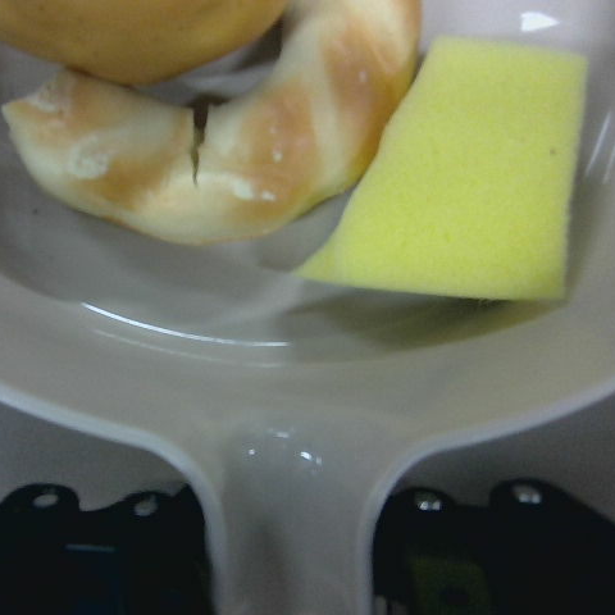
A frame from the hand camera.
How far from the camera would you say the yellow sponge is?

The yellow sponge sits 5.4 inches from the camera.

